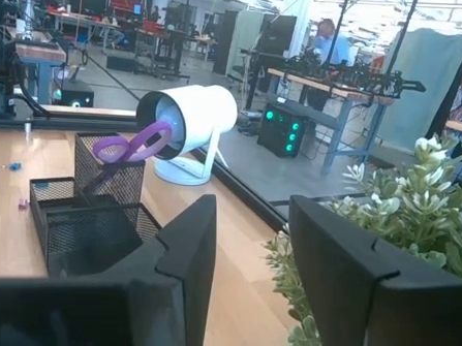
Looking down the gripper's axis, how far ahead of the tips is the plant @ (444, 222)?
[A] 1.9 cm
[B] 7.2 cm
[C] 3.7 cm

C

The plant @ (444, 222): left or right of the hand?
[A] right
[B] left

A

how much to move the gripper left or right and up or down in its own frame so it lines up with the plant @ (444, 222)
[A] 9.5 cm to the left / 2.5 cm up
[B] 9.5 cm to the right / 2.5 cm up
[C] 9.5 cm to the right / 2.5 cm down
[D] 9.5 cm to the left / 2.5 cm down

C

